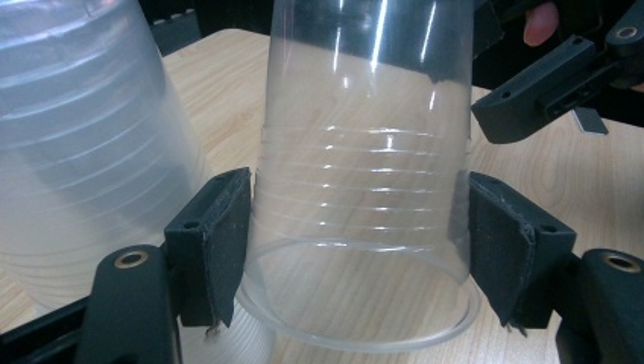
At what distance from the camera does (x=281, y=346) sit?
183 millimetres

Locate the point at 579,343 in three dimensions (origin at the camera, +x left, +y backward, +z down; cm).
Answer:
(-4.9, -6.2, 3.1)

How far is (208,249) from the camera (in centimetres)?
6.9

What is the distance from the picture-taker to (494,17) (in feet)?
0.516

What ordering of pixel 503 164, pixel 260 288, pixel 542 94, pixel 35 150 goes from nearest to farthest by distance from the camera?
pixel 35 150
pixel 260 288
pixel 542 94
pixel 503 164

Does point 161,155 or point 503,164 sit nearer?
point 161,155

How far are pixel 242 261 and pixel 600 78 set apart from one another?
0.427 ft

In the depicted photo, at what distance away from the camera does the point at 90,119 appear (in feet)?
0.210

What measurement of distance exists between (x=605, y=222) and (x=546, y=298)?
0.240 meters

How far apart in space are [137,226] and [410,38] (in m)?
0.074

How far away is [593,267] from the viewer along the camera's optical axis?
0.199 ft

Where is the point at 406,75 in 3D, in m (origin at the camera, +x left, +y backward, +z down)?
(-0.020, -0.078, -0.025)

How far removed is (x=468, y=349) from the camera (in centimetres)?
18.1

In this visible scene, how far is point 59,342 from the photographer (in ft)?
0.189

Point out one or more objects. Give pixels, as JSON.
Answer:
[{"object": "clear plastic cup", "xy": [365, 152]}]

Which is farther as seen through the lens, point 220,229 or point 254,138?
point 254,138

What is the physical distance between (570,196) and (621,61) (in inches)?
7.74

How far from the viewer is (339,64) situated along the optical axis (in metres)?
0.078
